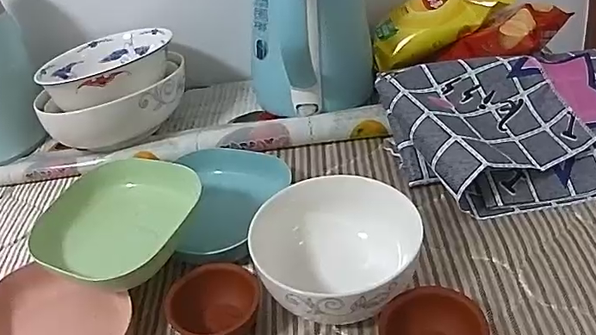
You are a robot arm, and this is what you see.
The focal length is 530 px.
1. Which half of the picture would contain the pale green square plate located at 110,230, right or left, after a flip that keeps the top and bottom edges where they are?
Right.
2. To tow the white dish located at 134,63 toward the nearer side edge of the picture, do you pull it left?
Yes.
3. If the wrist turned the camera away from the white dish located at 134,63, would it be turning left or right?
Right.
